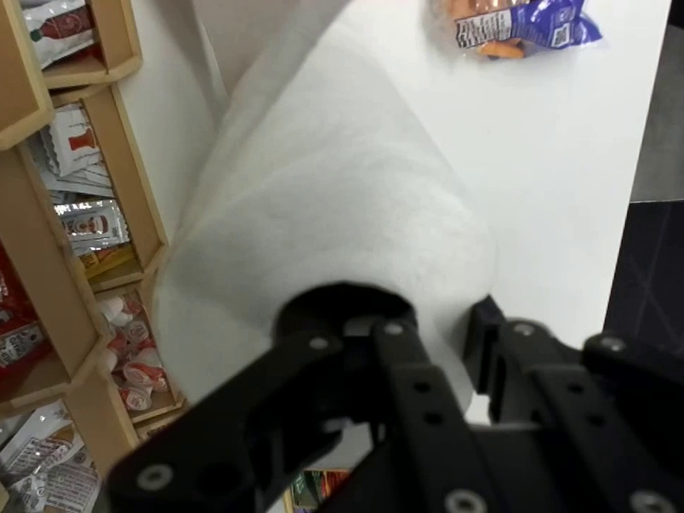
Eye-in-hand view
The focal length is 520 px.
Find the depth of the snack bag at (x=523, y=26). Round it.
About 34 centimetres.

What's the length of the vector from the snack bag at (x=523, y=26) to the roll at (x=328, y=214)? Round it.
About 28 centimetres.

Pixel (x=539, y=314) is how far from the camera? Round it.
About 51 centimetres.

